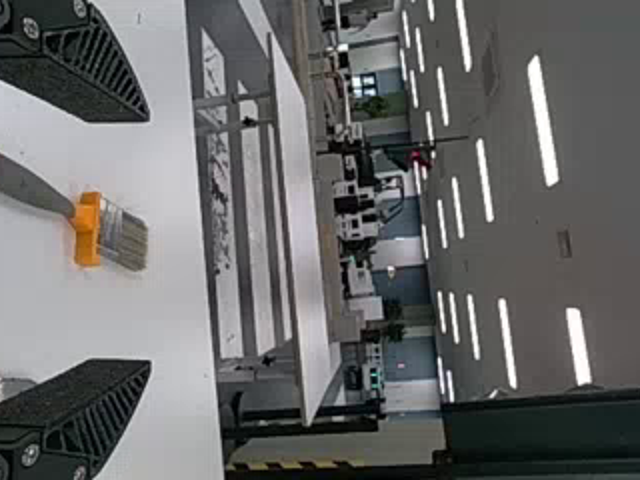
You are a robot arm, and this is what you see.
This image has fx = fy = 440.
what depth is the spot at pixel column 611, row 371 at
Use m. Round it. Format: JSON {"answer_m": 3.49}
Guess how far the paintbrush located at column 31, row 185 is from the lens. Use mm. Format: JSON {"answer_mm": 298}
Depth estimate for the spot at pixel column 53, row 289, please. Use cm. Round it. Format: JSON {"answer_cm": 33}
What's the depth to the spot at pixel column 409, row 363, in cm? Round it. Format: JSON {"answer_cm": 989}
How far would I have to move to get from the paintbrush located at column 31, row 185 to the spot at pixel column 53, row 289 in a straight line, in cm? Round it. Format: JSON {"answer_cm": 8}
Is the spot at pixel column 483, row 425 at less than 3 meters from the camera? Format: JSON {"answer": true}
